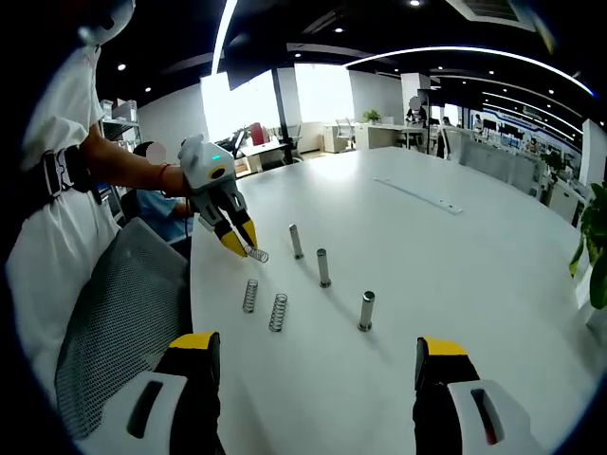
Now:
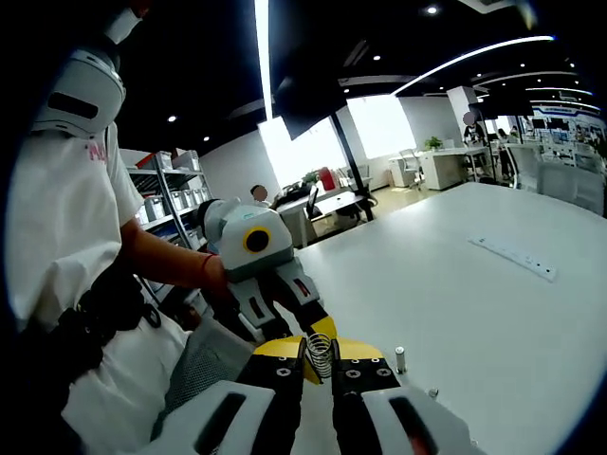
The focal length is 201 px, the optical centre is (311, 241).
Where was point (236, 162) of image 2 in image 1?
[172, 114]
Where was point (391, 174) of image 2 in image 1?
[323, 139]
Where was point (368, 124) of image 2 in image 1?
[310, 90]
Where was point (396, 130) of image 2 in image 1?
[338, 99]
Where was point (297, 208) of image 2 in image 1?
hidden
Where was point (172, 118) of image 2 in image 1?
[121, 67]
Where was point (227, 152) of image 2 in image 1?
[165, 104]
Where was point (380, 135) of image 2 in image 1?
[320, 101]
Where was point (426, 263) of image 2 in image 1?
[332, 191]
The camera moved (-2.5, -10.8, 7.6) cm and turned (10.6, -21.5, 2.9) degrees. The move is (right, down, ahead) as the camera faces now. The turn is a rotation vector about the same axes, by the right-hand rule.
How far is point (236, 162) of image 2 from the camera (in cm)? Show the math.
Same point in image 1: (172, 114)
Lens distortion: too large to triangulate
Depth ≈ 402.6 cm
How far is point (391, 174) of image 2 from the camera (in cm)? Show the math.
Same point in image 1: (323, 139)
Lens distortion: too large to triangulate
Depth ≈ 447.7 cm
